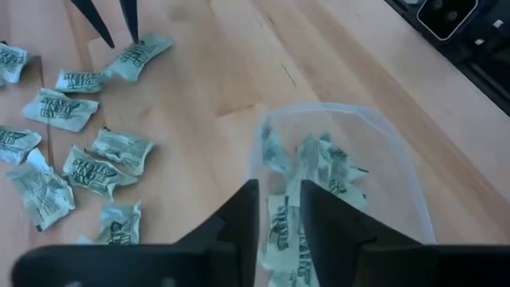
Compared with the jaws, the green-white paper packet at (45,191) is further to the left in the image.
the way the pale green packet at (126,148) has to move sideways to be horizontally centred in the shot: right.
